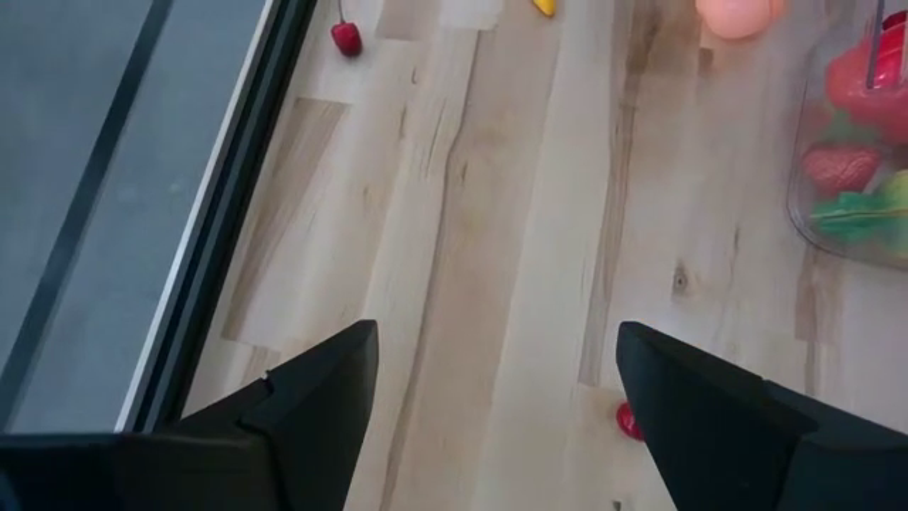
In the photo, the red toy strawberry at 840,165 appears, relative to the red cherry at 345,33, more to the right.
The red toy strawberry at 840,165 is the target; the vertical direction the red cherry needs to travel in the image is down.
